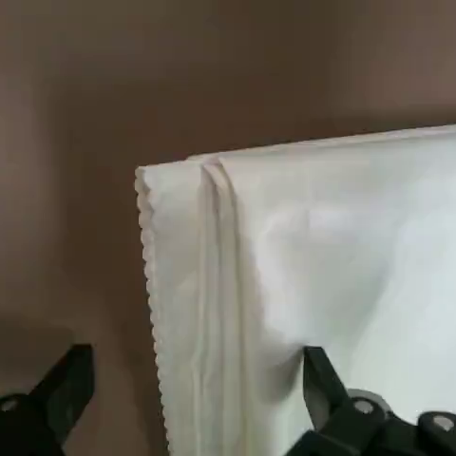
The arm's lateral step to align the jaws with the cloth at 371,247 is 2.8 inches to the right.
